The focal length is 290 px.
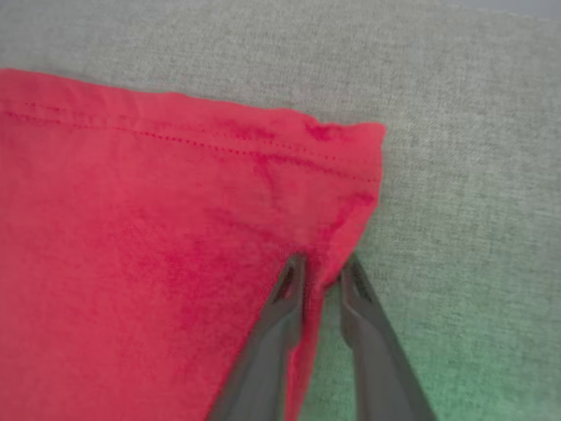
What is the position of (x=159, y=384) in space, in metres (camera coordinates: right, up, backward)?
(-0.044, -0.064, -0.110)

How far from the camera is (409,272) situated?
0.320 feet

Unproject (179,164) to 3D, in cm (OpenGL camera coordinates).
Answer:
(-4.2, 1.9, -12.5)

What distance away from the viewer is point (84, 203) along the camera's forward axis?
0.424 ft

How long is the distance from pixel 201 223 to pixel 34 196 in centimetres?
7.0

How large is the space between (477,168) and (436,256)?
3.6 centimetres

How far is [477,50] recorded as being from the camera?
0.339 ft

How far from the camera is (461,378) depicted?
0.09m

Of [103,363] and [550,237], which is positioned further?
[103,363]

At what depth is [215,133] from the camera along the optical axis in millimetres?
120

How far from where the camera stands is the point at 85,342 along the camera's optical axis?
0.390ft

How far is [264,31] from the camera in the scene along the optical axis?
0.12 meters

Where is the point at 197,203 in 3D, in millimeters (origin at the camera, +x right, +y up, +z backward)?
(-33, 3, -122)

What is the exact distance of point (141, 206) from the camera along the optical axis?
0.13 metres

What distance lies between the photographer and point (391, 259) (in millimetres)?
99

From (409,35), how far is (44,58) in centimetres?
16.4

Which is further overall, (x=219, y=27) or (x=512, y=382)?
(x=219, y=27)

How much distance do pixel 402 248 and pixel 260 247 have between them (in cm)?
5.1

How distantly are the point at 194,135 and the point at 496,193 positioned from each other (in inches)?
4.65

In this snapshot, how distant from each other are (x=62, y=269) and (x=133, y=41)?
103 millimetres

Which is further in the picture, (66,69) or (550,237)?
(66,69)
